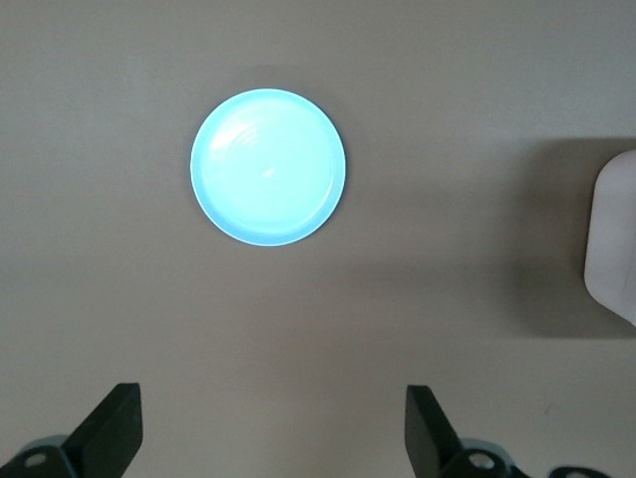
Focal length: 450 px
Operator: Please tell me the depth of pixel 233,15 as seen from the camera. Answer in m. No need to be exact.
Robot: 0.52m
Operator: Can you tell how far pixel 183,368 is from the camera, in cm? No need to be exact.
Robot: 59cm
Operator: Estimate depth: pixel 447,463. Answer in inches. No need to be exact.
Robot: 4in
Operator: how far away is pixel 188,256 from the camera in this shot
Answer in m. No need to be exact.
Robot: 0.57m
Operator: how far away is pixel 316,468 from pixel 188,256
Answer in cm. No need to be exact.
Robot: 35cm
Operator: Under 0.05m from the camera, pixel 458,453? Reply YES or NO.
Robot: NO
